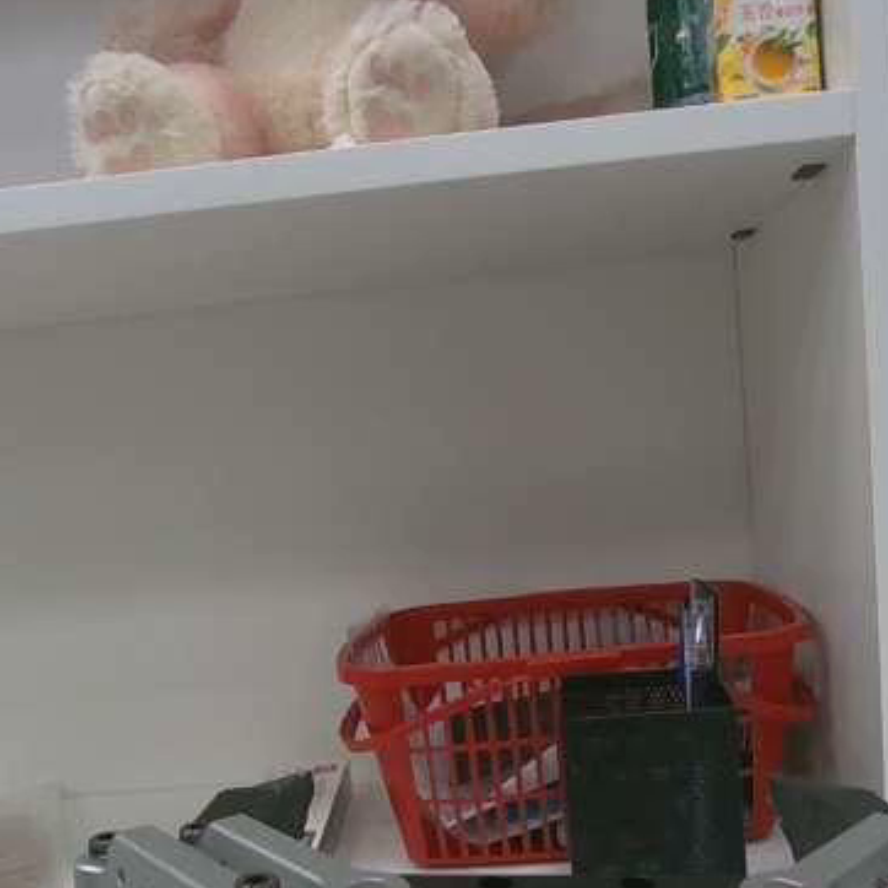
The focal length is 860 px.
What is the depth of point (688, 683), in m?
0.362
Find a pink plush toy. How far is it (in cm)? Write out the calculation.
Pixel: (271, 62)
Edge pixels: (72, 87), (534, 31)
Apparent size = sqrt((534 - 72)**2 + (87 - 31)**2) = 465 px
True size ~ 21.3 cm
Distance from the camera = focal length * true size / apparent size = 860 * 21.3 / 465 = 39.4 cm
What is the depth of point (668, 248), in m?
0.488
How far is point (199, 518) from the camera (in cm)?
54.1
